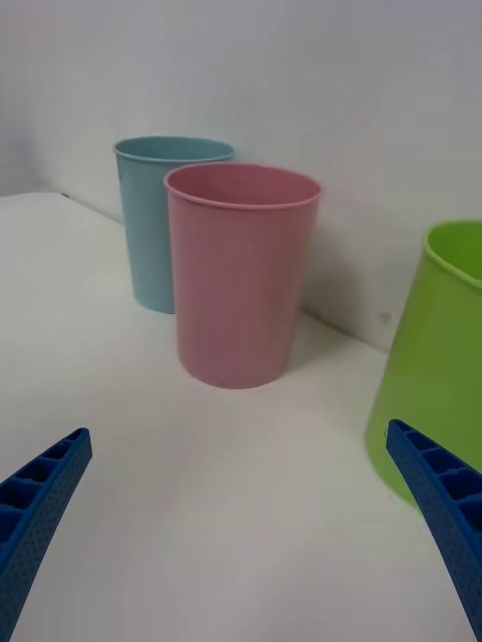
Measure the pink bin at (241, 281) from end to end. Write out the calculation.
Actual size ~ 26.8 cm
Opposite edges: (242, 164), (242, 388)
Apparent size = 388 - 164 = 224 px
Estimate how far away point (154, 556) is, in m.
0.31
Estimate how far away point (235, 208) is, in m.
0.34
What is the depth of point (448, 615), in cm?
28.6
